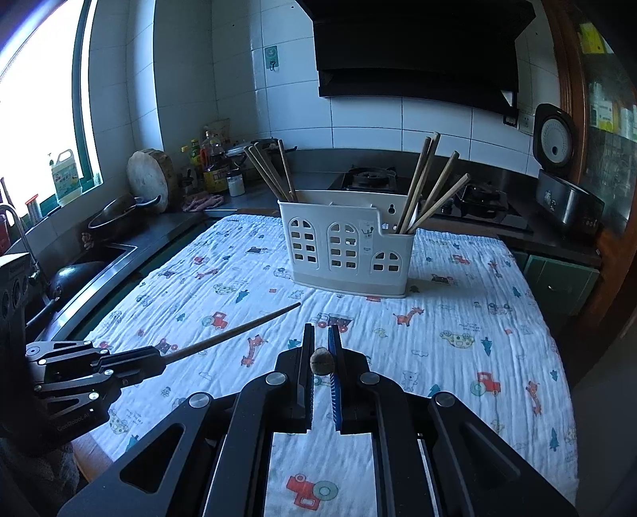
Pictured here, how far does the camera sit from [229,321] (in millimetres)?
345

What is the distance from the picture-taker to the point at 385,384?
77 millimetres

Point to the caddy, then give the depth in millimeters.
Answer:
(346, 246), 339 millimeters

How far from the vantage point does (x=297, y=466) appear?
176mm

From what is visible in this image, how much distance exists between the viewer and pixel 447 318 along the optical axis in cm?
31.4

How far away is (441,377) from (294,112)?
1.23m

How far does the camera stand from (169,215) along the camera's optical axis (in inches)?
33.64

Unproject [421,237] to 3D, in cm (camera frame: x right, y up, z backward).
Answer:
(23.6, 7.7, -51.9)

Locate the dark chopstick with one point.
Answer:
(239, 330)

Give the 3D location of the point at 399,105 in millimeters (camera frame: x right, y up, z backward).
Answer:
(364, 741, -868)

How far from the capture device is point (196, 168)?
0.95 metres

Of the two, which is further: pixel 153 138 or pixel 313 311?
pixel 153 138

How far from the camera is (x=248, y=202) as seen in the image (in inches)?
33.56

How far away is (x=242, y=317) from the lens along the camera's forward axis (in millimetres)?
352

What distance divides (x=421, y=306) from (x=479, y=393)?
162 mm

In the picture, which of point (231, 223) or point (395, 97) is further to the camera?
point (395, 97)

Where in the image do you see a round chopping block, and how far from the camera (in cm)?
(149, 179), 78.1 cm

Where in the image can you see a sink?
(100, 258)

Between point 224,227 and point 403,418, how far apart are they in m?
0.67

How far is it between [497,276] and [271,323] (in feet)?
1.38

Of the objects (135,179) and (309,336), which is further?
(135,179)
